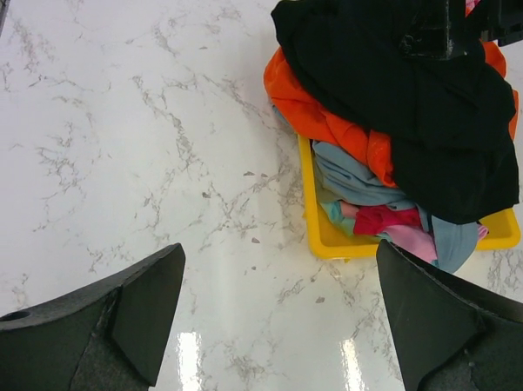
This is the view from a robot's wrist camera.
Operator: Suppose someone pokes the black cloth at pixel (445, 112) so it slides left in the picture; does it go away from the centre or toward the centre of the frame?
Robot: toward the centre
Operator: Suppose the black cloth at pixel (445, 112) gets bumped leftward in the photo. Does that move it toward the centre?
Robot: yes
